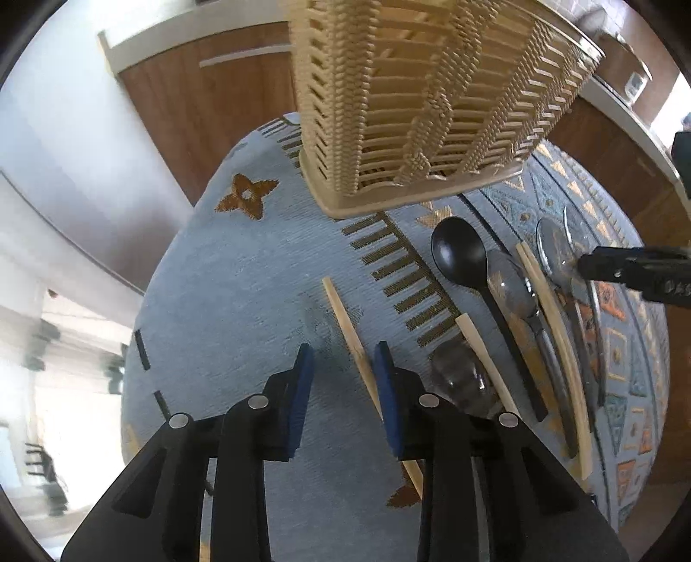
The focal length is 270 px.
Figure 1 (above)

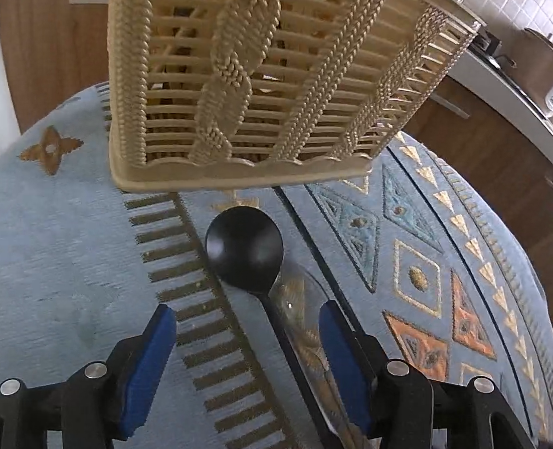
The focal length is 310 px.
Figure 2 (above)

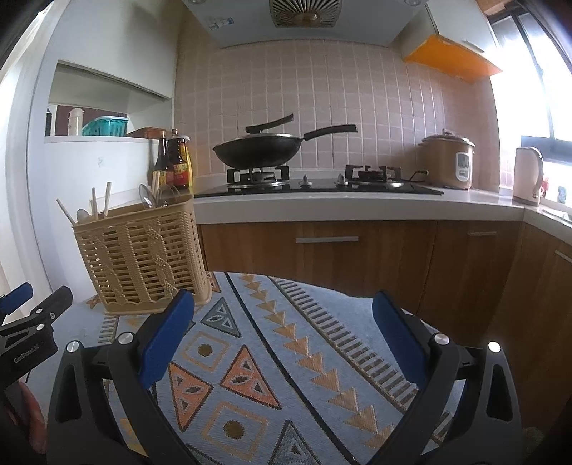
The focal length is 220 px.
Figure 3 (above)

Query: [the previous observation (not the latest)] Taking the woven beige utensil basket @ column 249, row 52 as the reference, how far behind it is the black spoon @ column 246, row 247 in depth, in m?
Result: 0.036 meters
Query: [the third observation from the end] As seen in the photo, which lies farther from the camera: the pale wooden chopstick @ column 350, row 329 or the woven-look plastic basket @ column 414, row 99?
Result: The pale wooden chopstick
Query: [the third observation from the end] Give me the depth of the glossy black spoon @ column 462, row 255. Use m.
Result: 0.132 meters
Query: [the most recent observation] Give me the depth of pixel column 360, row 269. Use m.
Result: 0.509 meters
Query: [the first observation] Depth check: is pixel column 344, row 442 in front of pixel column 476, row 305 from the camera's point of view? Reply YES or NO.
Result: YES
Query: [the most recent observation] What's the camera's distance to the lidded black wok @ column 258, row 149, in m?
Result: 0.615 meters
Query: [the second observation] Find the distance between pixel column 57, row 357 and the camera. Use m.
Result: 0.098 meters
